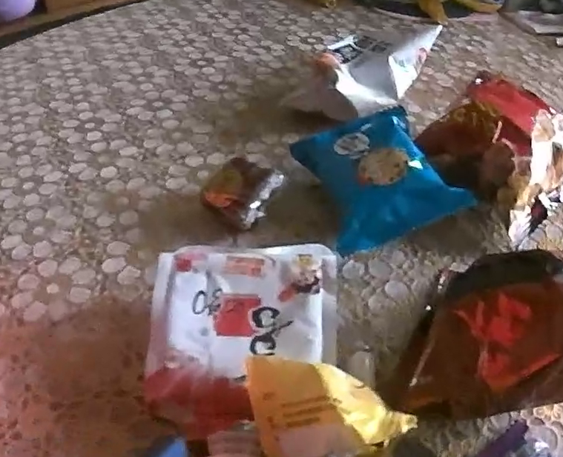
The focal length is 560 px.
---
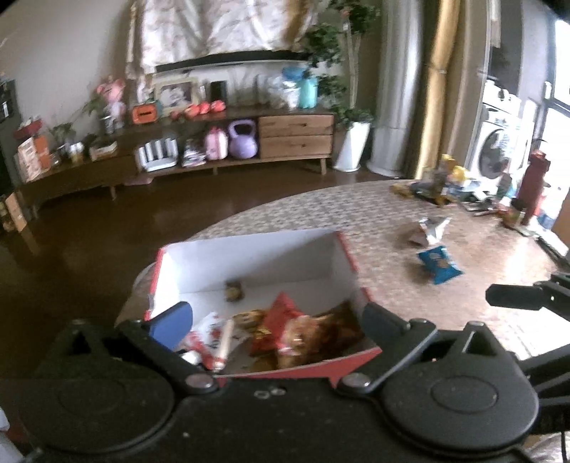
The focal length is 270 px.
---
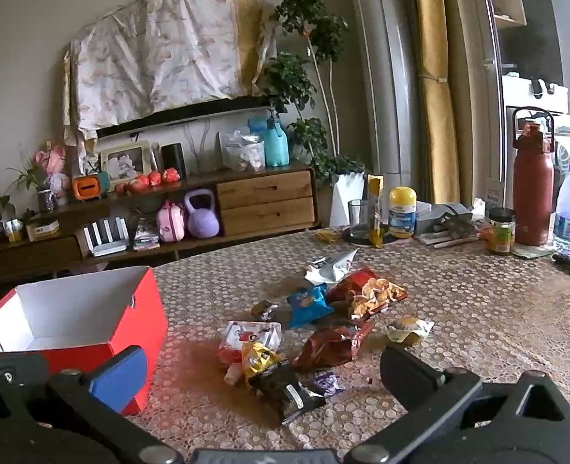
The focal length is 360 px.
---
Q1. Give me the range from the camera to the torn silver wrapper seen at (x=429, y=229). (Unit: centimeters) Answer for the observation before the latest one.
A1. About 55.5 centimetres.

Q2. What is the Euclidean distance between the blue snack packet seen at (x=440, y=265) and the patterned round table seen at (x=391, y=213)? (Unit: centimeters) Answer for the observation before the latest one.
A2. That's roughly 22.7 centimetres.

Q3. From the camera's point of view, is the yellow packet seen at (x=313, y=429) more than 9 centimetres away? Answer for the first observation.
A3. Yep.

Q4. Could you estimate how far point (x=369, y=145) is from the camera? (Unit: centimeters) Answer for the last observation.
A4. Approximately 209.6 centimetres.

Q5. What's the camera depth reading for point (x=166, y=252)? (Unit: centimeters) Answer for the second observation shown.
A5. Roughly 38.5 centimetres from the viewpoint.

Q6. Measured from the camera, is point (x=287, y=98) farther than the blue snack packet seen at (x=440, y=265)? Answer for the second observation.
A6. Yep.

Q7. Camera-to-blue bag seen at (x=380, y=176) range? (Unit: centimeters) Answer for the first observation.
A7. It's roughly 26.2 centimetres from the lens.

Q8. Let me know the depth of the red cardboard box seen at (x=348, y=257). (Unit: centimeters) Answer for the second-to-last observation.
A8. I'd say 37.0 centimetres.

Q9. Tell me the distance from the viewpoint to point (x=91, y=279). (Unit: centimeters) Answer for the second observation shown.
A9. The camera is 111.6 centimetres from point (x=91, y=279).

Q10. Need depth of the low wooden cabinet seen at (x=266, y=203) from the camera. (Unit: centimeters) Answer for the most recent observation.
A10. Its depth is about 193.3 centimetres.

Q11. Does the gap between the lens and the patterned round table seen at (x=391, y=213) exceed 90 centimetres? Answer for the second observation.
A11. Nope.

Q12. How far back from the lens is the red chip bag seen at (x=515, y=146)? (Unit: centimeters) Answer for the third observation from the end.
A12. Looks like 26.7 centimetres.

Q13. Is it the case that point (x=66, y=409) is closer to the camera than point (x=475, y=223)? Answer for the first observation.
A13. Yep.

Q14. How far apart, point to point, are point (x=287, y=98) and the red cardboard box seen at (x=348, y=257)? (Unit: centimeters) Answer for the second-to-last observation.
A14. Estimated: 149.7 centimetres.

